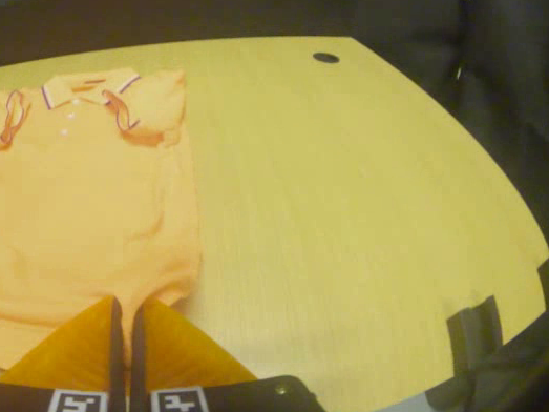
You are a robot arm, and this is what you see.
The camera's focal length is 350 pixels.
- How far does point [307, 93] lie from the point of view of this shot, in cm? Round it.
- approximately 50 cm
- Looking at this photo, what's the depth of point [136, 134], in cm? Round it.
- approximately 37 cm
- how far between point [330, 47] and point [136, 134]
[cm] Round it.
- approximately 51 cm
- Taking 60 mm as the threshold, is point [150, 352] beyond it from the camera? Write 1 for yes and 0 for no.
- 1
